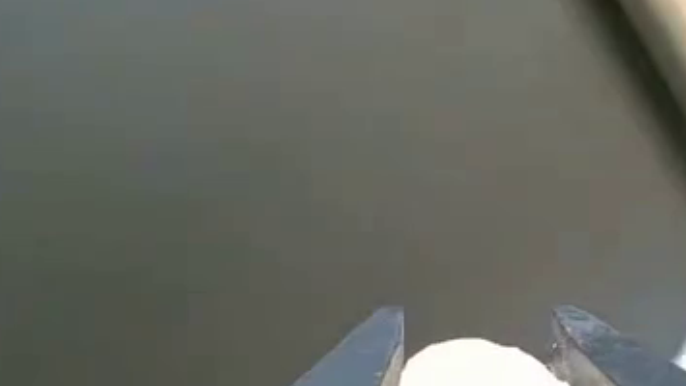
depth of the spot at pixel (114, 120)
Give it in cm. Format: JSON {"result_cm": 22.2}
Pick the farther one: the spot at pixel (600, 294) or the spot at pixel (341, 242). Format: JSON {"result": "spot at pixel (600, 294)"}
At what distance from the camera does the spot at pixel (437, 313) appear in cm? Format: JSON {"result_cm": 27.1}
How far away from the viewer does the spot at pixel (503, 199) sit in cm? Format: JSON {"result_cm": 29.2}
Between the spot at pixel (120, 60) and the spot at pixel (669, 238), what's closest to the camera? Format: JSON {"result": "spot at pixel (120, 60)"}
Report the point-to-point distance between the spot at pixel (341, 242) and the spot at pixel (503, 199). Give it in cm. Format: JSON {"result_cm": 8.6}
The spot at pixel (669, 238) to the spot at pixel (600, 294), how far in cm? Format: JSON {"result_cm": 6.3}
